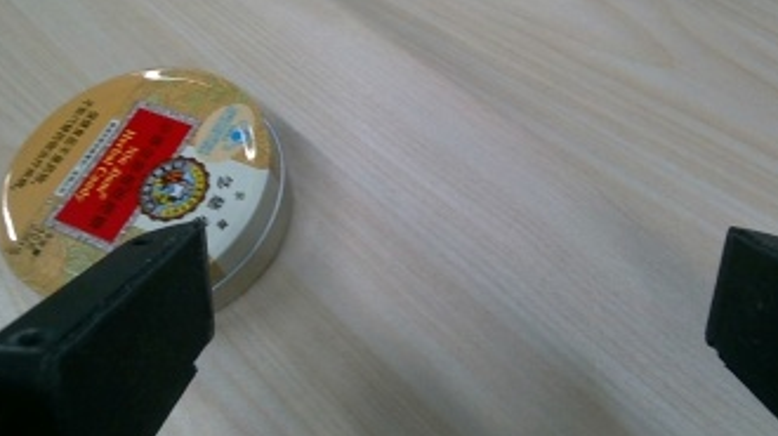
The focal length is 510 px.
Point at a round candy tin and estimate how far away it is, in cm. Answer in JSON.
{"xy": [152, 156], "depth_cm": 13.2}
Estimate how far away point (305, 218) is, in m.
0.148
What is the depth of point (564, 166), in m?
0.152
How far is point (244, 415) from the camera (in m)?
0.124
